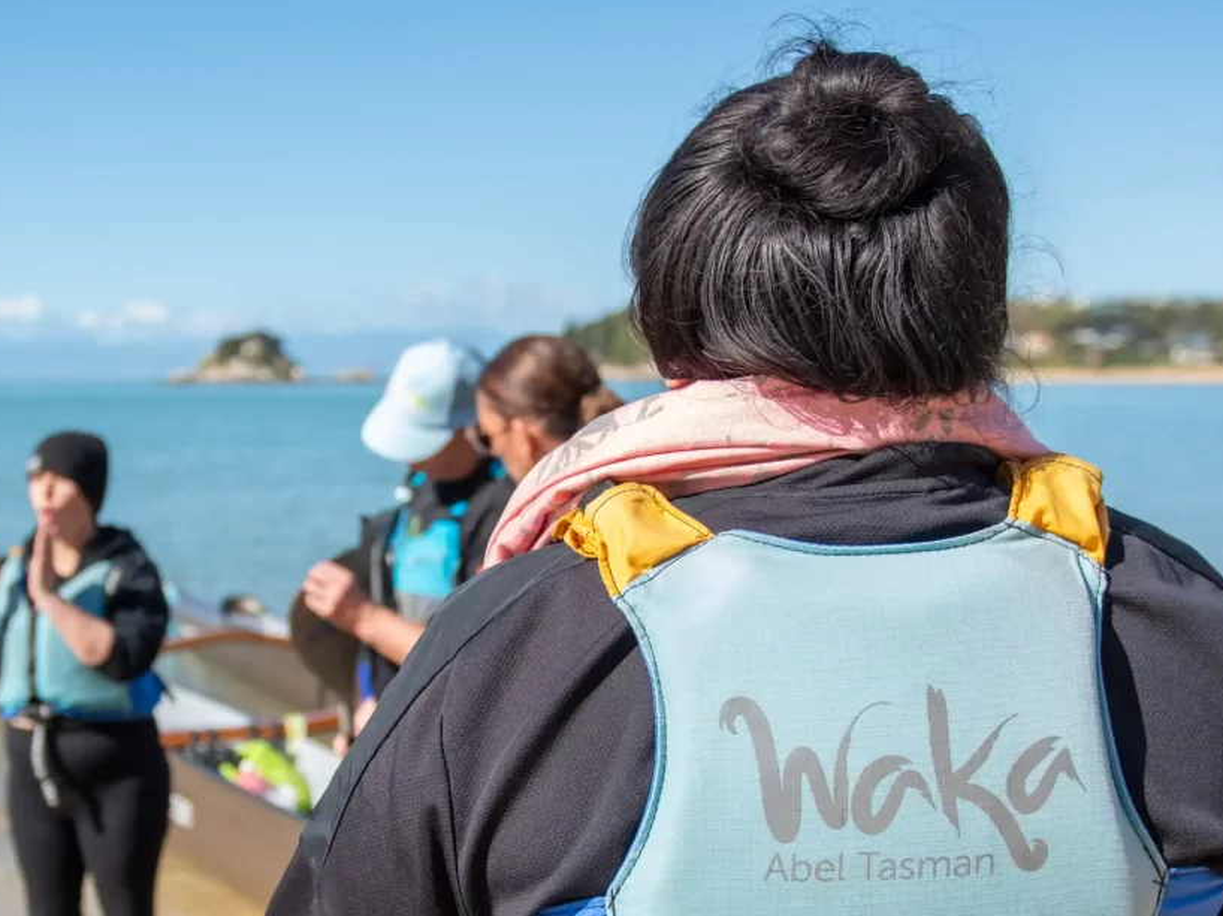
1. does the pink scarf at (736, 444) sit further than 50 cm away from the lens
Yes
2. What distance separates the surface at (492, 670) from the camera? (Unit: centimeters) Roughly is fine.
Roughly 126 cm from the viewpoint.
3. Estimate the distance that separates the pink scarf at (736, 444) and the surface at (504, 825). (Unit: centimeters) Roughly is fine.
About 24 cm apart.
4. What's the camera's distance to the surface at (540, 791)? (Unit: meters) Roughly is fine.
About 1.25 m from the camera.
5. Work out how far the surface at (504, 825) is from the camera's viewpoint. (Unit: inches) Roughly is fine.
Close to 49 in.
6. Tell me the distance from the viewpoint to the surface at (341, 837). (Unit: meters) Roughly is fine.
Roughly 1.28 m.
